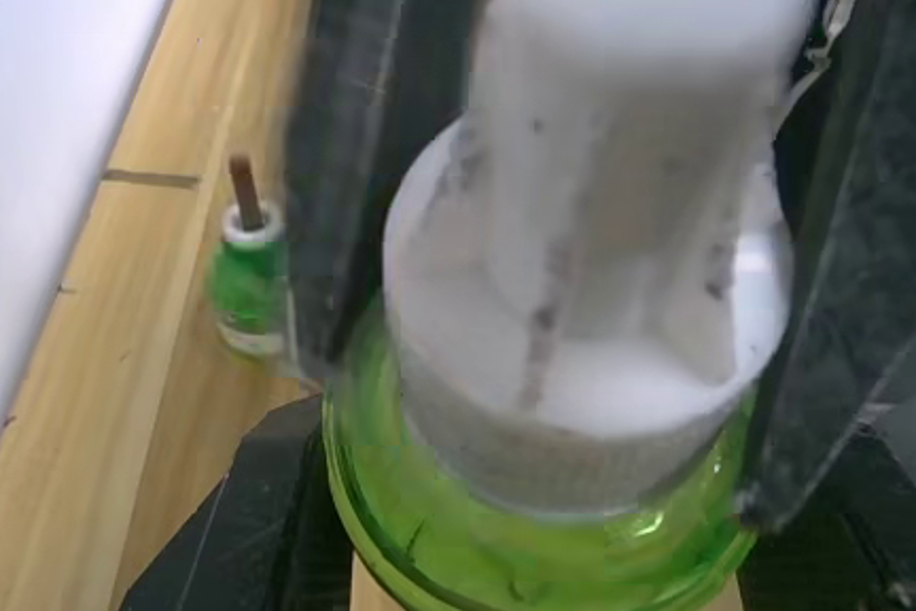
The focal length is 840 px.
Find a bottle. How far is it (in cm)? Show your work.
Location: (537, 412)
Endpoints: (386, 226), (788, 289)
Size in the image = √((788 − 386)² + (289 − 226)²) = 407 px
Physical size ≈ 3.0 cm
Distance = focal length × physical size / size in the image = 840 × 3.0 / 407 = 6.2 cm
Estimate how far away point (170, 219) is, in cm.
38.3
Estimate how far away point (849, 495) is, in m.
0.067
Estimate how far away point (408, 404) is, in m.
0.067
